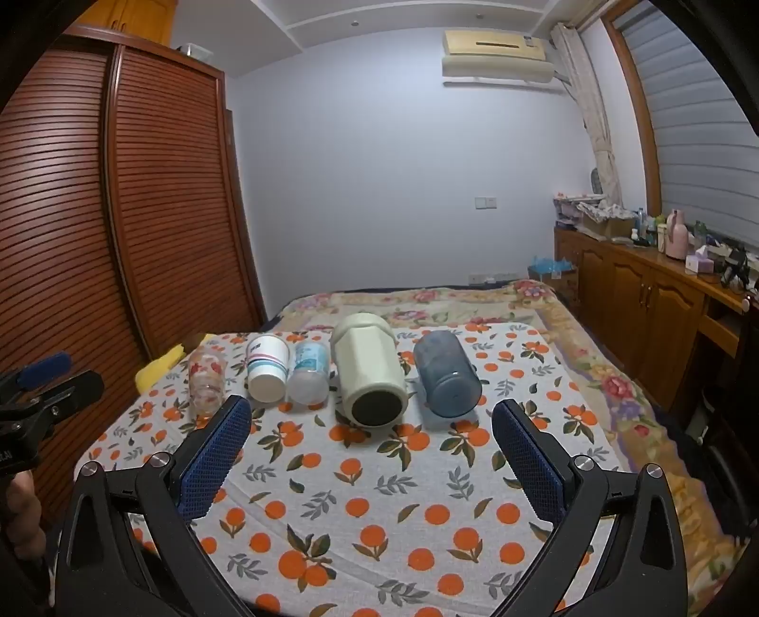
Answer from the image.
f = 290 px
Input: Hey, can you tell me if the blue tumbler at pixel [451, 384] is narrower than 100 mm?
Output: Yep.
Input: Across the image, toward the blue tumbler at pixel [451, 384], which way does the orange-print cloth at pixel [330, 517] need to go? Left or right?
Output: Right.
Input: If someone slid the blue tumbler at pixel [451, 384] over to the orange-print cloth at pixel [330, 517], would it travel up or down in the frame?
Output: Down.
